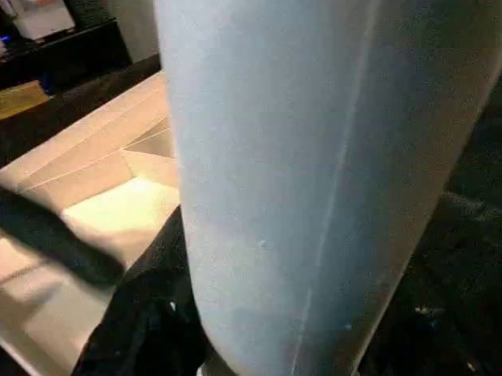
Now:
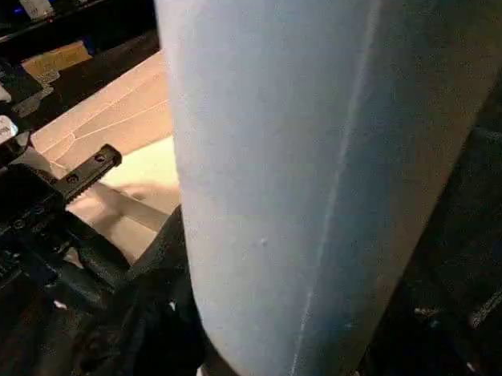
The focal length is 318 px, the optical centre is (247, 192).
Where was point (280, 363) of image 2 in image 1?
moved
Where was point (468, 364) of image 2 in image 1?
on the gripper
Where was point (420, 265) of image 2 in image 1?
on the gripper
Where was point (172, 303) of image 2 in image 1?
on the gripper
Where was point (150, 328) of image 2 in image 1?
on the gripper
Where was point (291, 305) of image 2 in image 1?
moved
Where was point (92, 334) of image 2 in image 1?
on the gripper
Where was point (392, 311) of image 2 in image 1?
on the gripper
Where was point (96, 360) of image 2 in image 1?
on the gripper
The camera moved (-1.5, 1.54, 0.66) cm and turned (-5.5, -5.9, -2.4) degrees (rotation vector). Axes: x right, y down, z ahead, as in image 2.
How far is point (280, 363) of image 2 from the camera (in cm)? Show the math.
Same point in image 1: it moved, so can't triangulate
Estimated depth ≈ 6.7 cm
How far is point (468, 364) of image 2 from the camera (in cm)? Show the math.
Same point in image 1: it moves with the camera, so can't triangulate
Estimated depth ≈ 5.6 cm
